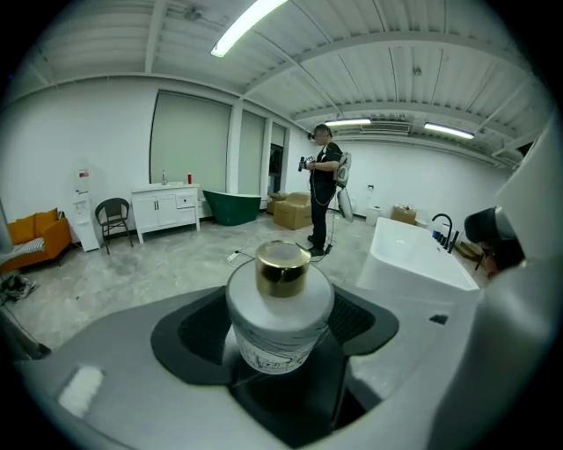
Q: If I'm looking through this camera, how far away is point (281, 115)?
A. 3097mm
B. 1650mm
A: A
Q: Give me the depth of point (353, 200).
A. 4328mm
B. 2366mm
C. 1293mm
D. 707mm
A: A
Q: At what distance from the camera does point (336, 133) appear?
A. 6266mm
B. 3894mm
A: B
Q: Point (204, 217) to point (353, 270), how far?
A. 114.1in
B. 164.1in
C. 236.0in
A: A
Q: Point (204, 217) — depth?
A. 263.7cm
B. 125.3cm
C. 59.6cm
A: A
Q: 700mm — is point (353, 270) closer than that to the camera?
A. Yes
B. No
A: B
